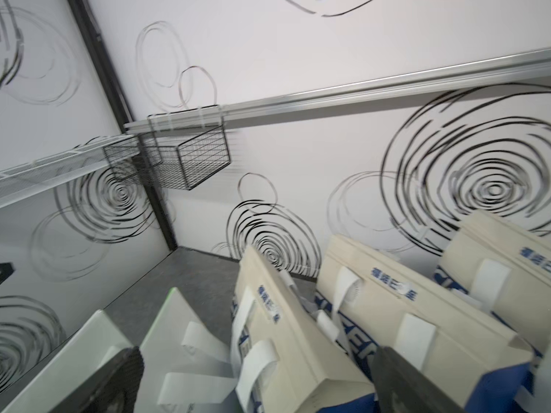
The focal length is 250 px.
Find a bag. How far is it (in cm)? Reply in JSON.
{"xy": [313, 393], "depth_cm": 20.4}
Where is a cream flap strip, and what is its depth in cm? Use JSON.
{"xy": [261, 356], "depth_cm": 24.1}
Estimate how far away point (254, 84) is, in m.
0.530
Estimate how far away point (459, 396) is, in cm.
21.2
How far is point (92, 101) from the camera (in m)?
0.703
